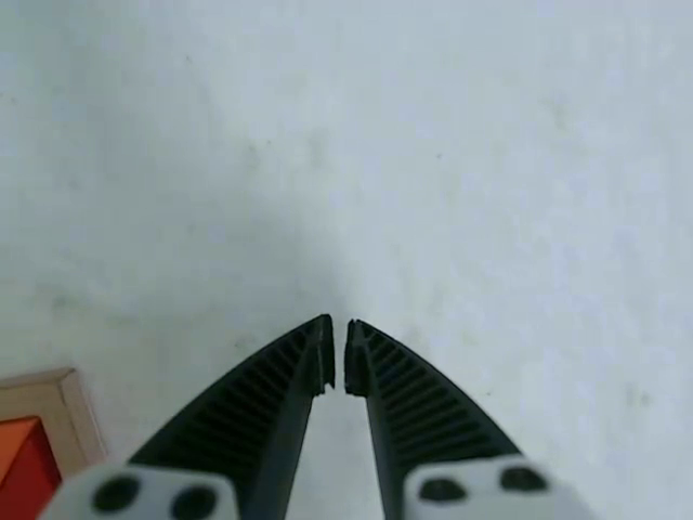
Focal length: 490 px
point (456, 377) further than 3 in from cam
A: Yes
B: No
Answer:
A
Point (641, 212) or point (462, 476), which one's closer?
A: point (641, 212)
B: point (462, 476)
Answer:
B
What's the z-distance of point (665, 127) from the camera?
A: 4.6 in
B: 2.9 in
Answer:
A
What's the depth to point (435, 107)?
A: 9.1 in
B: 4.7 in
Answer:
B
